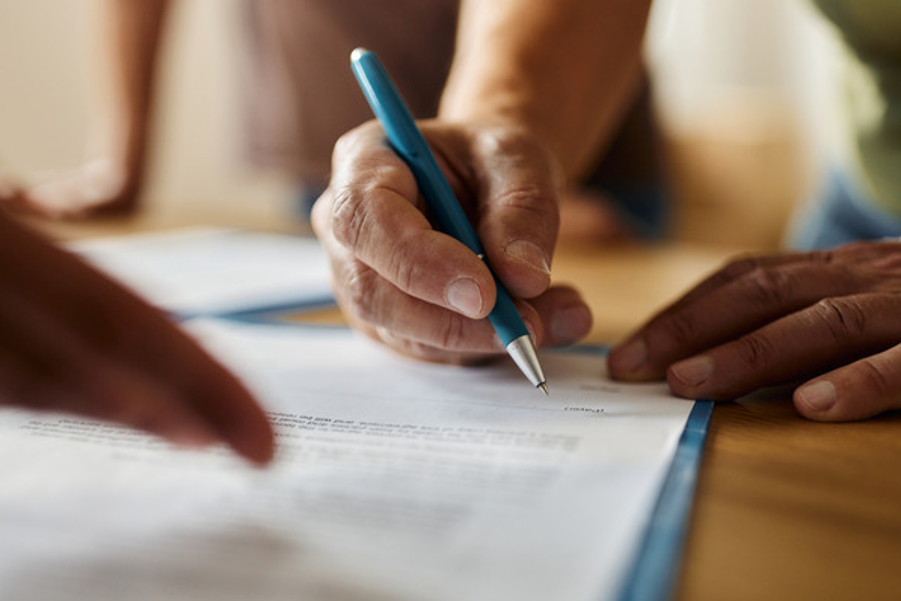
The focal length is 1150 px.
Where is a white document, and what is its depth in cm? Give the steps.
Location: (213, 268)
Edges: (71, 246), (328, 274)
Size in pixels = sqrt((328 - 71)**2 + (274 - 246)**2) = 259 px
Real size ~ 12.2 cm
Depth = focal length * real size / size in pixels = 1150 * 12.2 / 259 = 54.2 cm
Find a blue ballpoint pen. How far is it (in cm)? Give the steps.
Location: (441, 200)
Edges: (356, 49), (544, 390)
Size in pixels = sqrt((544 - 356)**2 + (390 - 49)**2) = 389 px
Real size ~ 11.4 cm
Depth = focal length * real size / size in pixels = 1150 * 11.4 / 389 = 33.7 cm
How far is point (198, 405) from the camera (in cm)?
22.8
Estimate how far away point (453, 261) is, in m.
0.309
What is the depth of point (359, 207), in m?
0.327
